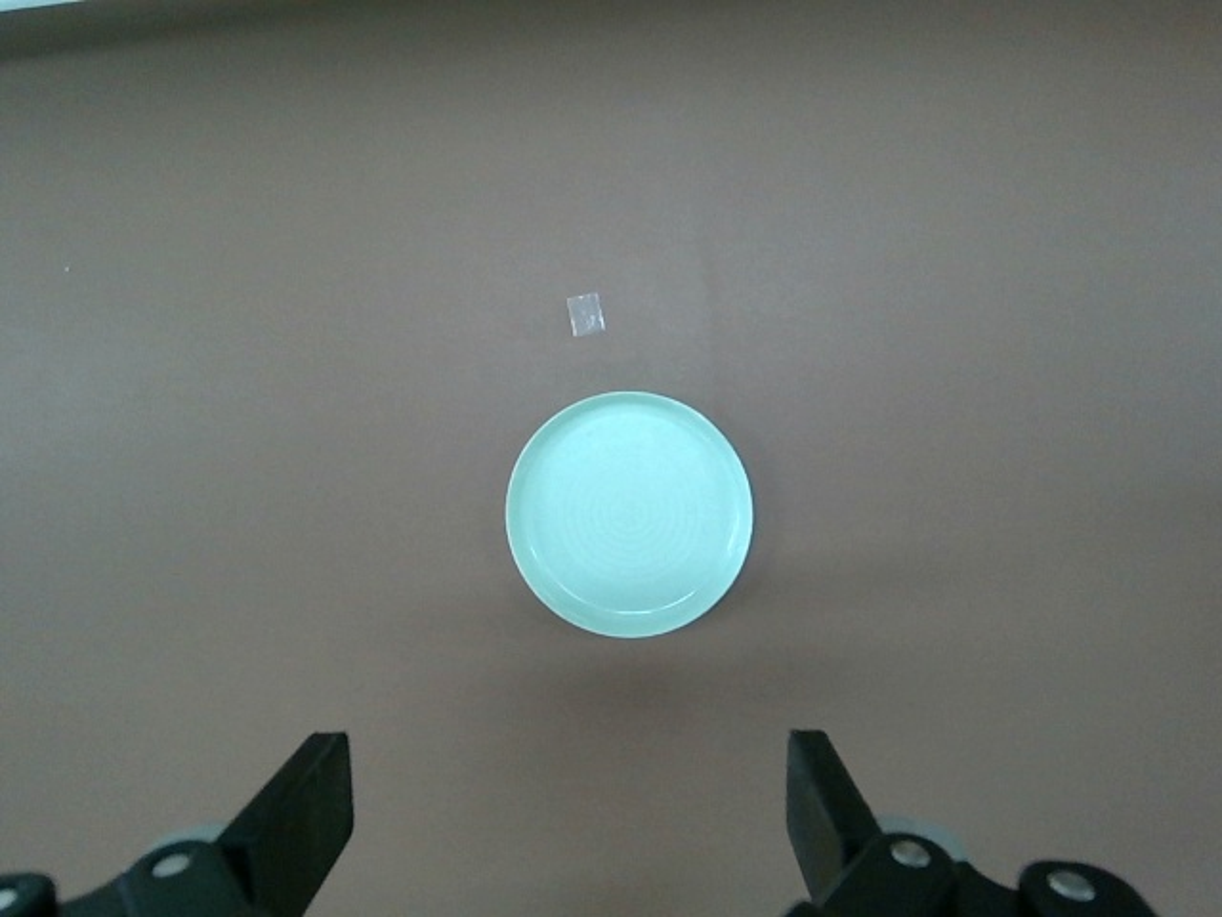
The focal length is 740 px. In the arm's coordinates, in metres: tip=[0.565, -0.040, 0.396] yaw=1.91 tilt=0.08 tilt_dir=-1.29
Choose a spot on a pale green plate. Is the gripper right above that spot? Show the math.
Pale green plate: at (631, 514)
Where the gripper would land: (648, 504)
Error right in the image ≈ -0.014 m
Error up in the image ≈ -0.008 m
Image right, in the arm's axes = (cos(yaw), sin(yaw)) = (cos(1.91), sin(1.91)) = (-0.333, 0.943)
Image up, in the arm's axes = (-sin(yaw), cos(yaw)) = (-0.943, -0.333)
Move = error right × image right + error up × image up = -0.014 × (-0.333, 0.943) + (-0.008) × (-0.943, -0.333) = (0.012, -0.011) m
Target = tip + move = (0.565, -0.040) + (0.012, -0.011) = (0.577, -0.051) m
Distance to move = √(0.012² + (-0.011)²) = 0.016 m
Lined up (within 0.02 m)? 0.016 < 0.02, so yes
